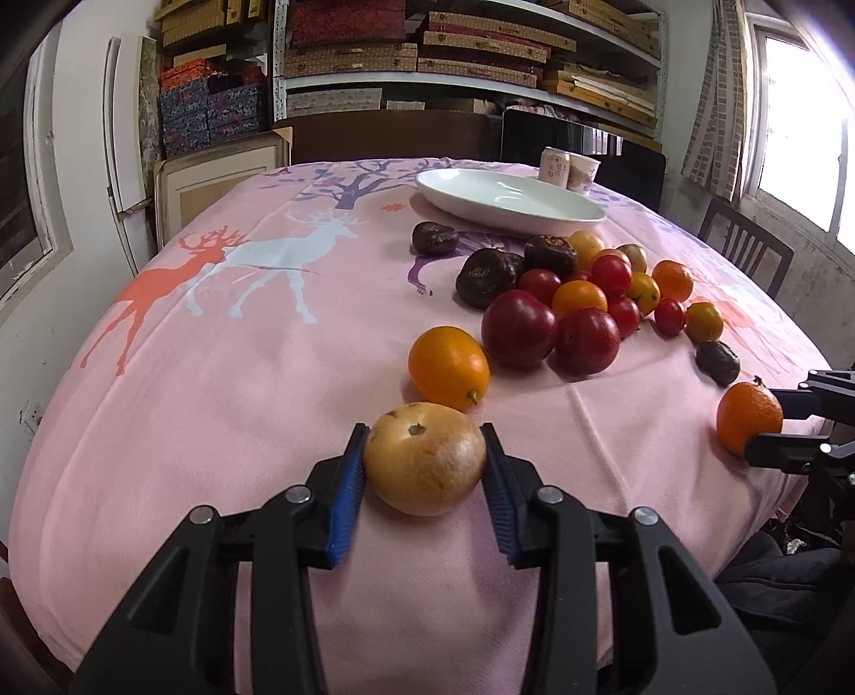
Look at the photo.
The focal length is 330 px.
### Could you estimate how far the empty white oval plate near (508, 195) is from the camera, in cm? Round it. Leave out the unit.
46

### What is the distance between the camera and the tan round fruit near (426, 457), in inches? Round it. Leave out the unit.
4

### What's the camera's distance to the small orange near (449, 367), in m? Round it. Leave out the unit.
0.14

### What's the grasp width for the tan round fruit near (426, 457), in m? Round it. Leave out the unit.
0.04

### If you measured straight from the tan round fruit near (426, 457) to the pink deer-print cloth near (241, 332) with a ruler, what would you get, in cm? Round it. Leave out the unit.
14

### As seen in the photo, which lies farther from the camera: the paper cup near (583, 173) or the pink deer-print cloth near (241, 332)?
paper cup

